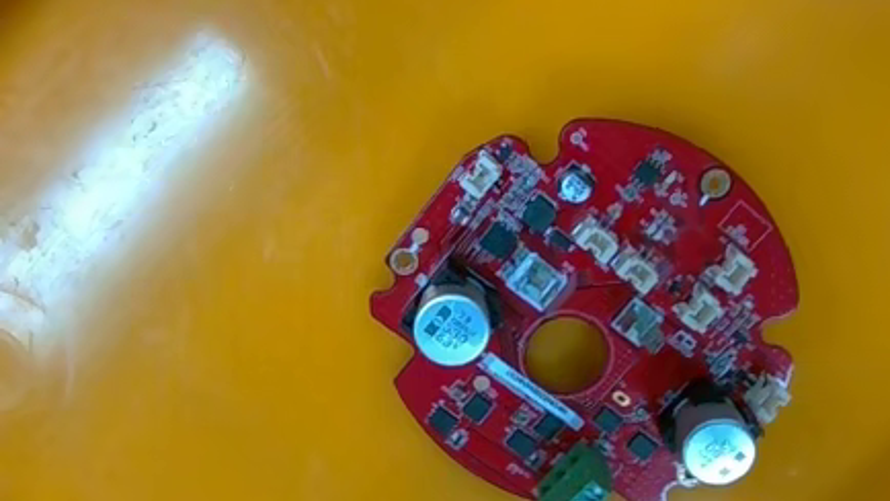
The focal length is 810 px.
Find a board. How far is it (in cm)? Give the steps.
Pixel: (587, 311)
Endpoints: (395, 383), (788, 252)
Size in the image = sqrt((788 - 395)^2 + (383 - 252)^2) = 414 px
True size: about 9.2 cm
Depth = focal length * true size / size in the image = 810 * 9.2 / 414 = 18.0 cm
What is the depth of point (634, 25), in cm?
17.9
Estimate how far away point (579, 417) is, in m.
0.187
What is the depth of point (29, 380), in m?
0.182
